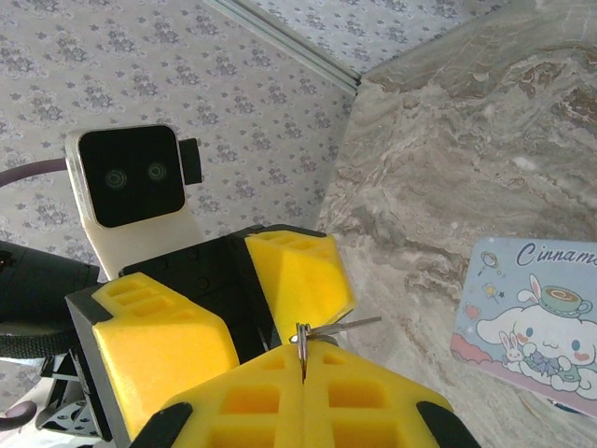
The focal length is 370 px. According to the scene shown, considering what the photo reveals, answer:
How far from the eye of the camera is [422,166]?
59.0cm

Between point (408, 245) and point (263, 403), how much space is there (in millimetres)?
519

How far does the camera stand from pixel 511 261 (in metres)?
0.341

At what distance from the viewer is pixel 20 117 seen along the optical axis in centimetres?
60.5

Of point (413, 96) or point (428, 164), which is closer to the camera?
point (428, 164)

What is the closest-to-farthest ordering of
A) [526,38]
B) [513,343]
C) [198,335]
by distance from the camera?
[198,335], [513,343], [526,38]

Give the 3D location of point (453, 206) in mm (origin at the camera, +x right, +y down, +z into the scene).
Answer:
(216, -24, 511)

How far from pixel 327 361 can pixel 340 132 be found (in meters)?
0.858

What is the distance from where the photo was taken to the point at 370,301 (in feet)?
1.943

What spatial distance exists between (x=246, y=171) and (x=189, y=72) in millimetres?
227

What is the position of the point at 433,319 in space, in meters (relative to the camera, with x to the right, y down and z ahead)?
(0.176, 0.128, 0.481)

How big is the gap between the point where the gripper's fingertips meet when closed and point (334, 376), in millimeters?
22

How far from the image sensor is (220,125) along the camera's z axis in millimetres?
764

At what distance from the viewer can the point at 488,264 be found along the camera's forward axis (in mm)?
361

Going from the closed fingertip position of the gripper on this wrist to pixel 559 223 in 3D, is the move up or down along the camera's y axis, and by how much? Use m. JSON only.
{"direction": "up", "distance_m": 0.036}

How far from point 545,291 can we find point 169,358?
326 mm

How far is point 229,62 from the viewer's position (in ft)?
2.508

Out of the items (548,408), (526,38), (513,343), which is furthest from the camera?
(526,38)

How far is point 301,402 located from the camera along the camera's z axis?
6.4 cm

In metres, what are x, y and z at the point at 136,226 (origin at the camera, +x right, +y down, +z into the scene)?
(-0.068, 0.001, 0.151)

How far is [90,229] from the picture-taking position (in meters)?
0.141

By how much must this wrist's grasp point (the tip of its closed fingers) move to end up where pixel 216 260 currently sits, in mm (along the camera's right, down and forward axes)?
(-37, -19, 65)

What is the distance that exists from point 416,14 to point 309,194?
41.9 centimetres

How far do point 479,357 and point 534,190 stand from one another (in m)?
0.211

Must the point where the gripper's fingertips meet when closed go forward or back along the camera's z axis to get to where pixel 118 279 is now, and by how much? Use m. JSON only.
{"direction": "forward", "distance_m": 0.028}

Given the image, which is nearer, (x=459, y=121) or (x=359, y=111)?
(x=459, y=121)

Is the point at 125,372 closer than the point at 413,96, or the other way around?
the point at 125,372
